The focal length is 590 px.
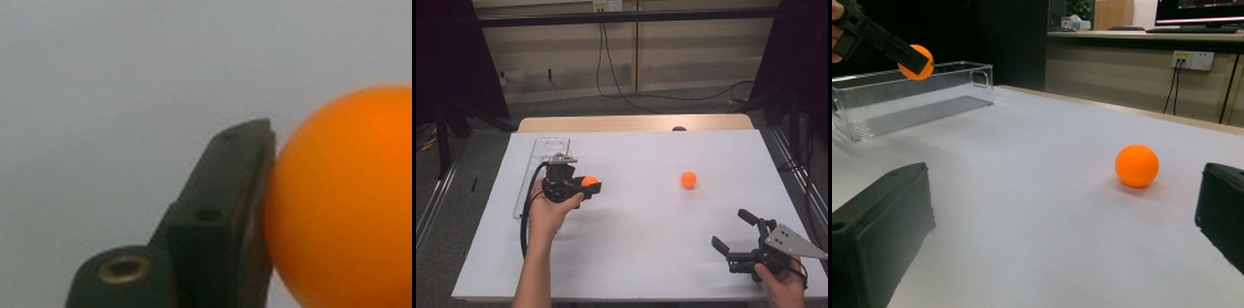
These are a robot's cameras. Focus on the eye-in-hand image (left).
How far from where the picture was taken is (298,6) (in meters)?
0.251

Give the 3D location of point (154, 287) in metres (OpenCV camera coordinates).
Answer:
(-0.005, 0.015, 0.068)

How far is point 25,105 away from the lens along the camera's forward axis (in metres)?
0.222

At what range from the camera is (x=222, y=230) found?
0.068 metres

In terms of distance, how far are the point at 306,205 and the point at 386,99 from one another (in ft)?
0.055

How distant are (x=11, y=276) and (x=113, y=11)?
0.108 meters

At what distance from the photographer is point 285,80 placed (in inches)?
9.12

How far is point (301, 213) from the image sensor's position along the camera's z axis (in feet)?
0.242

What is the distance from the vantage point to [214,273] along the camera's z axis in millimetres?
72

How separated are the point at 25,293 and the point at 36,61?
0.085m

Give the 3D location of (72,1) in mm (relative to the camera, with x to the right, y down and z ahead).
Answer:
(-51, -60, 245)

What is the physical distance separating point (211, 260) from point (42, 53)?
0.589ft

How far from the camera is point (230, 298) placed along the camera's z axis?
0.073 m

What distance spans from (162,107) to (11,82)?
52 mm

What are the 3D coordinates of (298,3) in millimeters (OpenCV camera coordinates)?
(40, -65, 251)

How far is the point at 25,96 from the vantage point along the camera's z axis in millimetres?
223

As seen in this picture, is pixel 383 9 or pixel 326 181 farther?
pixel 383 9

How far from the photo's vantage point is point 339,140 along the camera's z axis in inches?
2.76
